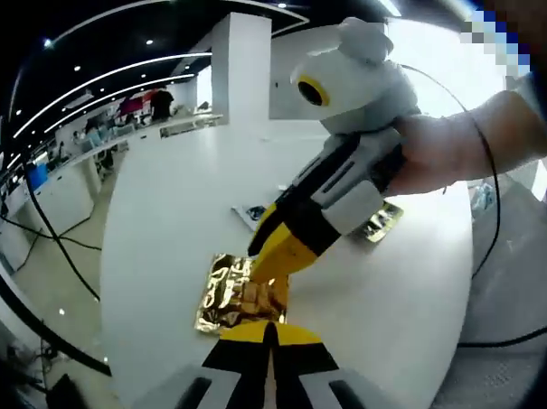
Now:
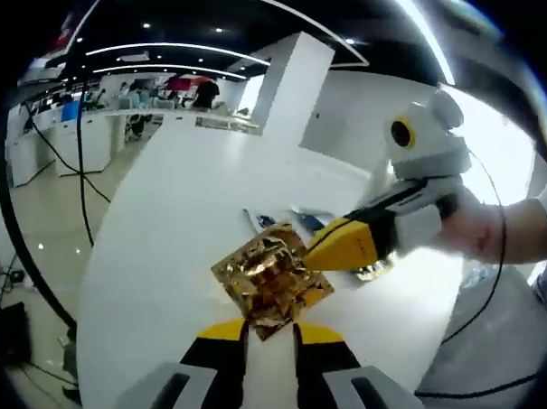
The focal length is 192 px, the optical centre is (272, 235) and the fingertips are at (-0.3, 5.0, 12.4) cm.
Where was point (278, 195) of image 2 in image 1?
[264, 178]
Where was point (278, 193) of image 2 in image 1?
[263, 176]
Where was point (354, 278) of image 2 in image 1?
[364, 242]
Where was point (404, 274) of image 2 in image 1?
[415, 216]
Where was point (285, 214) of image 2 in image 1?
[275, 196]
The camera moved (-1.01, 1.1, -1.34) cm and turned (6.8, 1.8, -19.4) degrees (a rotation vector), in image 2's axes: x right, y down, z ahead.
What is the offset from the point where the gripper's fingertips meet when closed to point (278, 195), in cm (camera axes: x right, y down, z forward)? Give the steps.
Match in image 1: (264, 178)
Lens distortion: small
Without the rotation = (264, 178) rotated by (-6.8, -1.8, 19.4) degrees = (273, 201)
Shift in y = 201 − 195 = 6 px, too small to triangulate
Depth ≈ 33.1 cm
Right of the camera ≈ 1.2 cm
Down from the camera ≈ -7.0 cm
Offset = (right, down, depth) − fingertips = (1.2, -7.0, 33.1) − (-0.3, 5.0, 12.4) = (1.5, -12.0, 20.7) cm
If I closed now, would that point be between the fingertips? no
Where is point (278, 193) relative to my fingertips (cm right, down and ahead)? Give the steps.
Match in image 1: (263, 176)
Lens distortion: small
Without the rotation = (263, 176) rotated by (-6.8, -1.8, 19.4) degrees = (273, 199)
Shift in y = 199 − 193 = 6 px, too small to triangulate
Depth ≈ 34.0 cm
Right of the camera ≈ 1.2 cm
Down from the camera ≈ -7.5 cm
Offset = (right, down, depth) − fingertips = (1.2, -7.5, 34.0) − (-0.3, 5.0, 12.4) = (1.5, -12.5, 21.6) cm
If I closed now, would that point be between the fingertips? no
